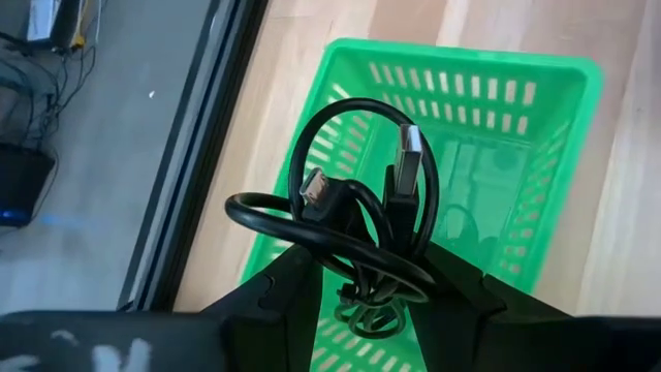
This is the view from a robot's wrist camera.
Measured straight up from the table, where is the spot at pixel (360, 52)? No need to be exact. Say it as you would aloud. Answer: two inches
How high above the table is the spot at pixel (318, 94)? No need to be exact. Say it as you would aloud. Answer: two inches
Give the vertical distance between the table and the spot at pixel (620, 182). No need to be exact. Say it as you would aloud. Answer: zero inches
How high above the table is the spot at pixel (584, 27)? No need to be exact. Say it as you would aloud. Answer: zero inches
